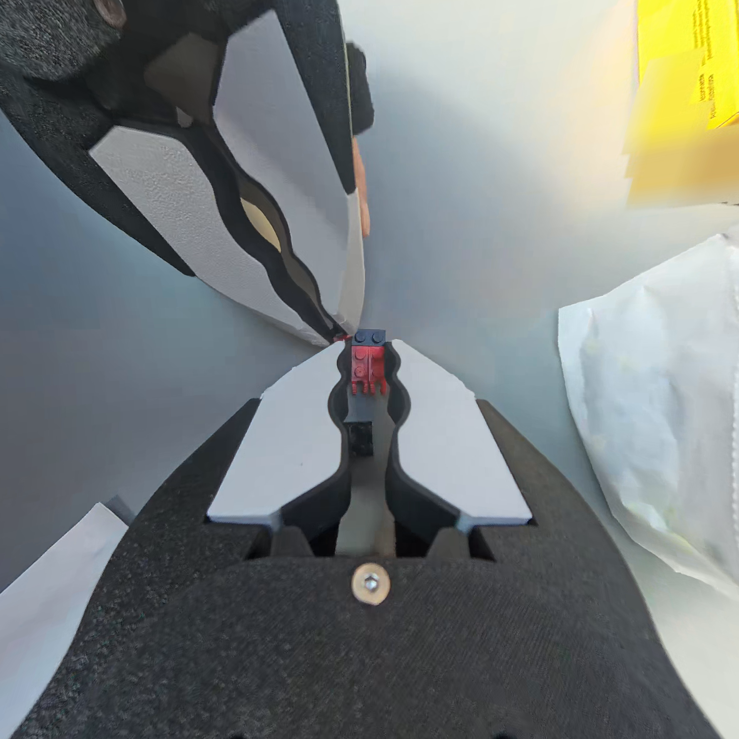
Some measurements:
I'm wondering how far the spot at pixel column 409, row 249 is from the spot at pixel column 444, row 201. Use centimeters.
3.4 centimeters
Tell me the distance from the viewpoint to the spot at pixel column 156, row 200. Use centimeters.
9.5 centimeters
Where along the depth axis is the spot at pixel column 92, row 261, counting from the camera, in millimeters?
150 millimeters
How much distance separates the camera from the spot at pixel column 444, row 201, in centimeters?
16.7 centimeters
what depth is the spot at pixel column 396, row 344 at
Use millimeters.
121 millimeters
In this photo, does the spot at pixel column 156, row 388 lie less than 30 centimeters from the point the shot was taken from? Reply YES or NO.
YES
